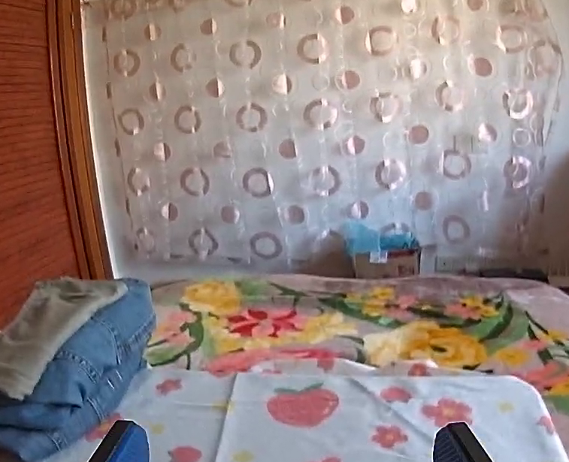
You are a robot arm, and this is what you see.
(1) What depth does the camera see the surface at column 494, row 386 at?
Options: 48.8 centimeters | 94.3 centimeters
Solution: 48.8 centimeters
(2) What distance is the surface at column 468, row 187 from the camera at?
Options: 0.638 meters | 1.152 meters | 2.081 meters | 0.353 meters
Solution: 2.081 meters
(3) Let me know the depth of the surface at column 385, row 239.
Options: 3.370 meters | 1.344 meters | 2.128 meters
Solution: 2.128 meters
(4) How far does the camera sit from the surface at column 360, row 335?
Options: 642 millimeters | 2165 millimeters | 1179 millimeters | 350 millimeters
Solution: 1179 millimeters
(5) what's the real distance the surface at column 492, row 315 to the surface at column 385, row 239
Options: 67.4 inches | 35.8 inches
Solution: 35.8 inches
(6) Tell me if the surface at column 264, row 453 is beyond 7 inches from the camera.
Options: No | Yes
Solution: Yes
